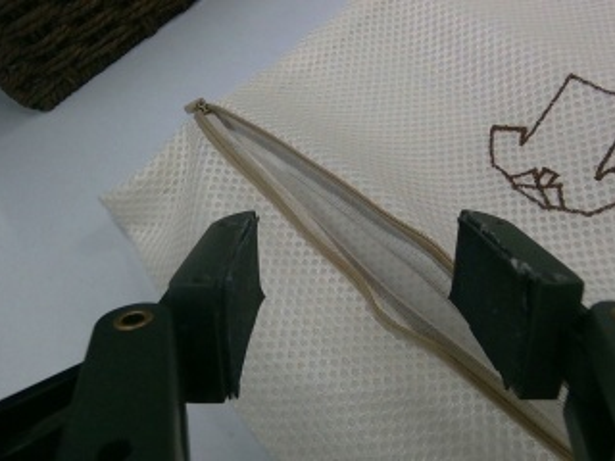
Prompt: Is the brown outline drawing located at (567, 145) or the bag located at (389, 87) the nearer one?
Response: The brown outline drawing is the nearer one.

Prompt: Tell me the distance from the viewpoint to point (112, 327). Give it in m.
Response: About 0.068 m.

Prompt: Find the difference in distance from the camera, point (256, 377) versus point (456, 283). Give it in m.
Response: I'd say 0.053 m.

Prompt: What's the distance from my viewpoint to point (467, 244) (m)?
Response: The depth is 0.092 m.

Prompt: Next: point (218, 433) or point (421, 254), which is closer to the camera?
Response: That would be point (421, 254).

